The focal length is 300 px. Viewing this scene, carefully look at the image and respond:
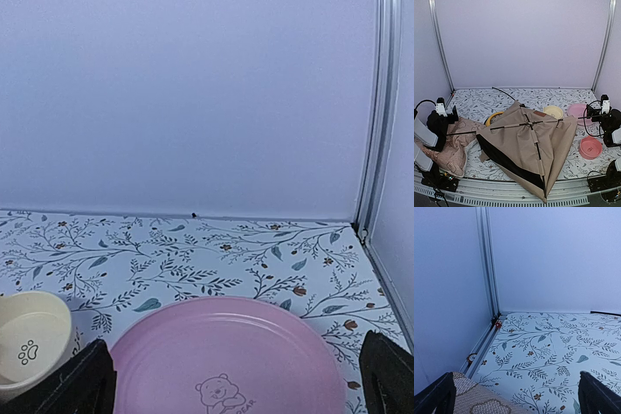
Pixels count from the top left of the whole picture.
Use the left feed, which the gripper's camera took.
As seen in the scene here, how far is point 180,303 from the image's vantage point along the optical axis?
28.3cm

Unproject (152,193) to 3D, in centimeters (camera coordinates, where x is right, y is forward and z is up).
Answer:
(-9.7, 52.2, 2.2)

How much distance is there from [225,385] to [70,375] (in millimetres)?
186

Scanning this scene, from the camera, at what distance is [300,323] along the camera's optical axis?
0.249 m

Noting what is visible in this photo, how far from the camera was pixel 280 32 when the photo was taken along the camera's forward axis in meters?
0.375

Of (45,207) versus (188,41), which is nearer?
(188,41)

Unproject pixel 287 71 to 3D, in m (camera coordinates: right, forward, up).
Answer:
(0.117, 0.401, 0.201)

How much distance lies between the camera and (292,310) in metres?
0.299

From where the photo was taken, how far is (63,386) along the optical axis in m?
0.067

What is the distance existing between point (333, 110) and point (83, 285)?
43.5 centimetres

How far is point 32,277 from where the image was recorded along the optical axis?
0.361 metres

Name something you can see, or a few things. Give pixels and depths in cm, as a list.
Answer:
- pink plate [225,356]: 24.5 cm
- cream cat-ear bowl [15,347]: 24.4 cm

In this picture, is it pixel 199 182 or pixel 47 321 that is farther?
pixel 199 182

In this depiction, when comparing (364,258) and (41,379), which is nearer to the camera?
(41,379)

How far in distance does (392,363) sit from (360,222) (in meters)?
0.454

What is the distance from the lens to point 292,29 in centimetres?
37.0

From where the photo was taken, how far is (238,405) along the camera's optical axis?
0.201 metres

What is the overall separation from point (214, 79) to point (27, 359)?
0.434 metres
